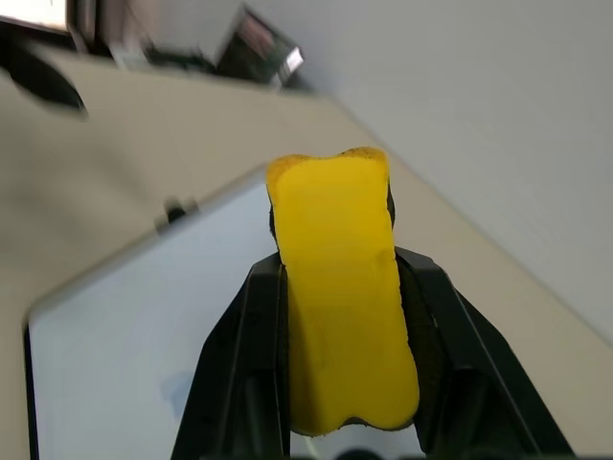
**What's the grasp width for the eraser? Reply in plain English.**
Around 2.4cm, I'd say.

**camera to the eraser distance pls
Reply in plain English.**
Estimated at 7.9cm.

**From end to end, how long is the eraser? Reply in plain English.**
Best guess, 5.7cm.

